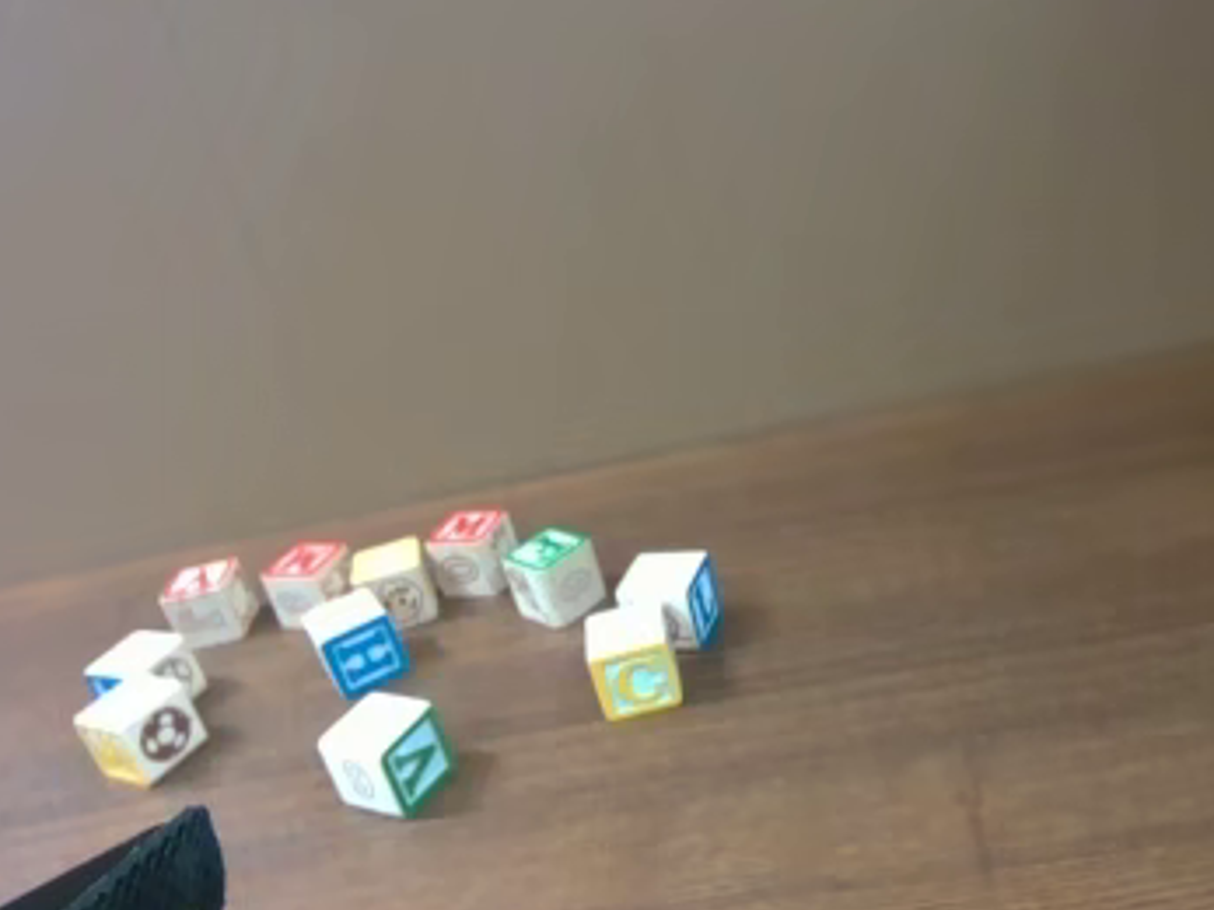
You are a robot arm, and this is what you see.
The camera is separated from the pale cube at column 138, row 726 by 44 centimeters.
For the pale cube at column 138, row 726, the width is 4 centimeters.
